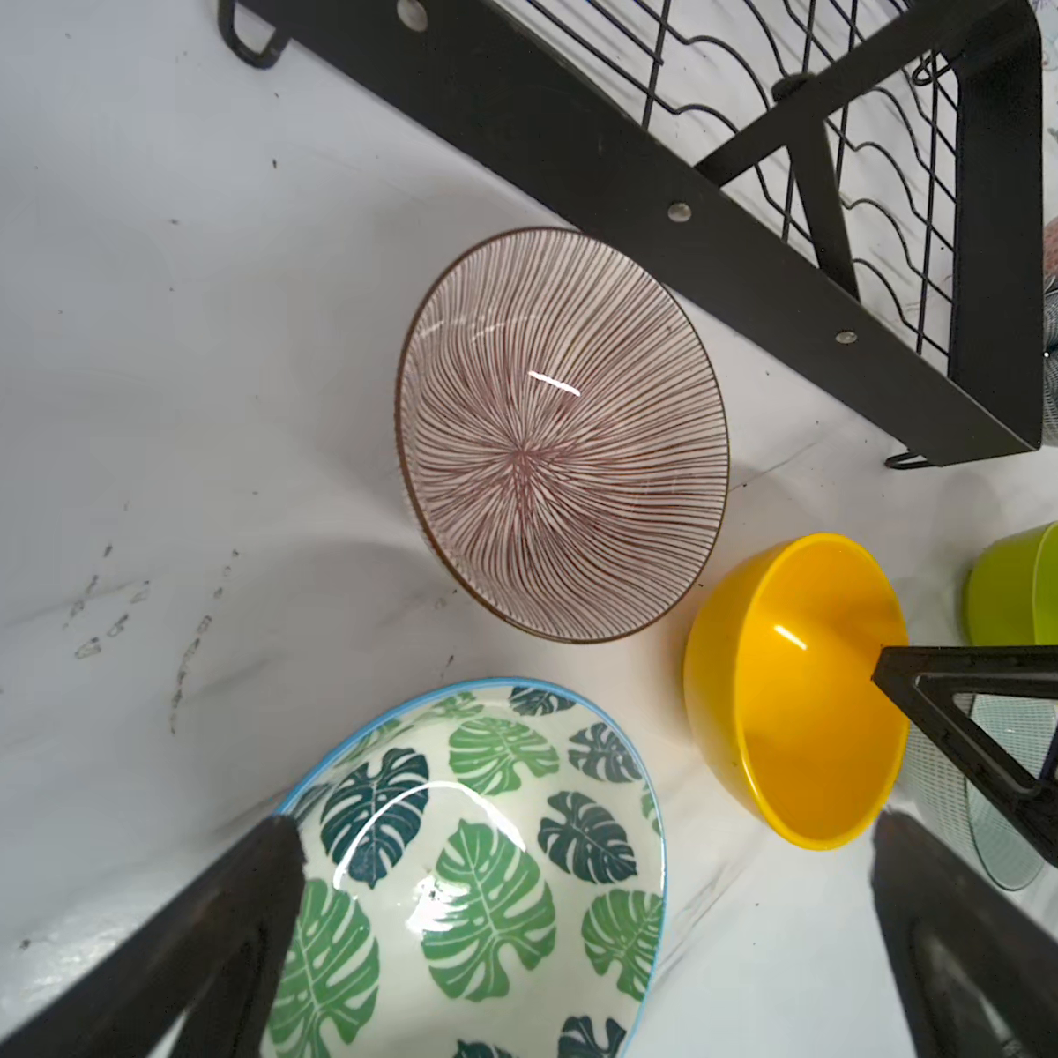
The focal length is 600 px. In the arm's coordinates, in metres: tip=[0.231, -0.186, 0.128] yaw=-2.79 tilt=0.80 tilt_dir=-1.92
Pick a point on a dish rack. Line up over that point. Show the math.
Dish rack: at (794, 152)
Going straight down, the gripper lands at: (391, 732)
Gap right in the image: about 0.094 m
Gap up in the image: about 0.165 m
Image right, in the arm's axes = (cos(yaw), sin(yaw)) = (cos(-2.79), sin(-2.79)) = (-0.939, -0.344)
Image up, in the arm's axes = (-sin(yaw), cos(yaw)) = (0.344, -0.939)
Move = gap right * image right + gap up * image up = 0.094 * (-0.939, -0.344) + 0.165 * (0.344, -0.939) = (-0.032, -0.187) m
New position = tip + move = (0.231, -0.186) + (-0.032, -0.187) = (0.199, -0.373) m
Distance to move = sqrt((-0.032)^2 + (-0.187)^2) = 0.190 m
Already lined up (within 0.02 m)? 0.190 >= 0.02, so no
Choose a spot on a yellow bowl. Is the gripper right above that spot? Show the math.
Yellow bowl: at (800, 733)
Going straight down, the gripper lands at: (391, 732)
Gap right in the image: about 0.178 m
Gap up in the image: about -0.020 m
Image right, in the arm's axes = (cos(yaw), sin(yaw)) = (cos(-2.79), sin(-2.79)) = (-0.939, -0.344)
Image up, in the arm's axes = (-sin(yaw), cos(yaw)) = (0.344, -0.939)
Move = gap right * image right + gap up * image up = 0.178 * (-0.939, -0.344) + (-0.020) * (0.344, -0.939) = (-0.174, -0.042) m
New position = tip + move = (0.231, -0.186) + (-0.174, -0.042) = (0.057, -0.228) m
Distance to move = sqrt((-0.174)^2 + (-0.042)^2) = 0.179 m
Lined up (within 0.02 m)? 0.179 >= 0.02, so no
